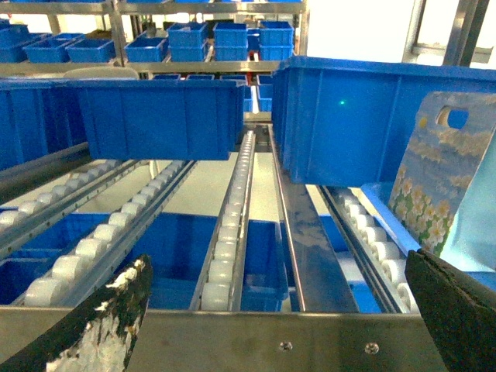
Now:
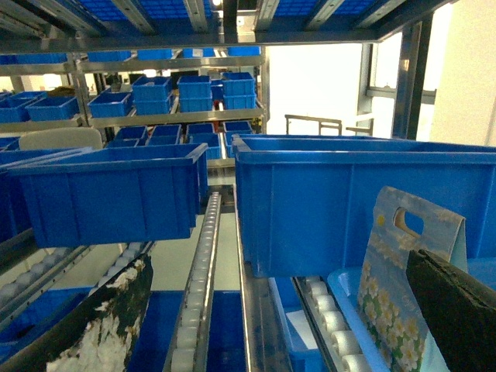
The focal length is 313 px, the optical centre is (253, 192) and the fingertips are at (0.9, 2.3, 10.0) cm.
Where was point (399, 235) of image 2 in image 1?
[441, 131]
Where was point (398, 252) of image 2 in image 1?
[438, 146]
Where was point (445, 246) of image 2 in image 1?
[489, 126]
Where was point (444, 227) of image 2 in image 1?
[491, 109]
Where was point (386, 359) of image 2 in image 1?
[415, 240]
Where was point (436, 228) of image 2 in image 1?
[482, 113]
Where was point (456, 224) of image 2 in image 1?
out of view
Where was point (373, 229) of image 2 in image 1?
[414, 134]
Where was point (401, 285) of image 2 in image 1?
[437, 176]
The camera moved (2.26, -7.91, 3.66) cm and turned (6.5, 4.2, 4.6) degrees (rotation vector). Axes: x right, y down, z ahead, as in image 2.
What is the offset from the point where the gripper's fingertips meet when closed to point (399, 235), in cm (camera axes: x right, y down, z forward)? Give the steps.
In image 1: (441, 131)
Lens distortion: small
Corrected for the turn = (441, 131) rotated by (-6.5, -4.2, -4.6) degrees = (404, 156)
Disparity in y = 156 − 235 = -79 px
Pixels from centre = 156 − 192 = -36 px
Depth = (focal length × move down − pixels from centre × move ahead) ÷ disparity = (313 × (-7.91) − (-36) × 3.66) ÷ (-79) = (-2475.83 − (-131.76)) ÷ (-79) = -2344.07 ÷ (-79) = 29.7 cm
Right of the camera = (x − centre x) × depth ÷ focal length = (399 − 253) × 29.7 ÷ 313 = 13.9 cm
Down from the camera = (y − centre y) × depth ÷ focal length = (235 − 192) × 29.7 ÷ 313 = 4.1 cm
From the fingertips = (right, down, depth) − fingertips = (13.9, 4.1, 29.7) − (0.9, 2.3, 10.0) = (13.0, 1.8, 19.7) cm
Between the fingers? no
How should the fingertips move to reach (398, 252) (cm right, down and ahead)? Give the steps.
In image 1: (438, 146)
Lens distortion: small
Corrected for the turn = (438, 146) rotated by (-6.5, -4.2, -4.6) degrees = (404, 170)
Disparity in y = 170 − 252 = -82 px
Pixels from centre = 170 − 192 = -22 px
Depth = (focal length × move down − pixels from centre × move ahead) ÷ disparity = (313 × (-7.91) − (-22) × 3.66) ÷ (-82) = (-2475.83 − (-80.52)) ÷ (-82) = -2395.31 ÷ (-82) = 29.2 cm
Right of the camera = (x − centre x) × depth ÷ focal length = (398 − 253) × 29.2 ÷ 313 = 13.5 cm
Down from the camera = (y − centre y) × depth ÷ focal length = (252 − 192) × 29.2 ÷ 313 = 5.6 cm
From the fingertips = (right, down, depth) − fingertips = (13.5, 5.6, 29.2) − (0.9, 2.3, 10.0) = (12.6, 3.3, 19.2) cm
Between the fingers? no
